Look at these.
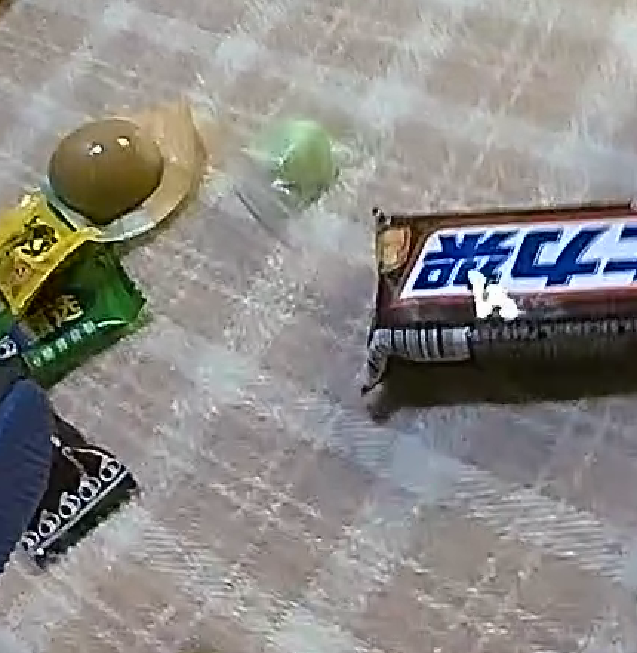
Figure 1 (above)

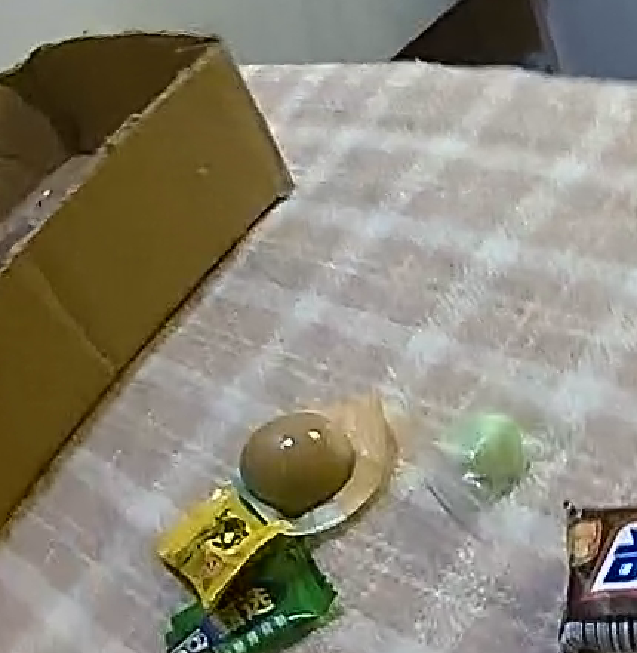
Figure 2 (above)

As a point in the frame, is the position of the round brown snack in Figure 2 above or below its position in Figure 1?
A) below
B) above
A)

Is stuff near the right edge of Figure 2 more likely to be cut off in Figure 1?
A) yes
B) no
B)

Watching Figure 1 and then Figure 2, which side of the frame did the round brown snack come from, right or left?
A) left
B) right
A)

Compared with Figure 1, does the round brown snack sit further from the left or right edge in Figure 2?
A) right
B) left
B)

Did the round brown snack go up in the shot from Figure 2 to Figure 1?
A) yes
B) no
A)

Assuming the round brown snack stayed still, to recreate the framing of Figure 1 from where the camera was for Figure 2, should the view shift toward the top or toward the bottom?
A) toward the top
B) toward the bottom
B)

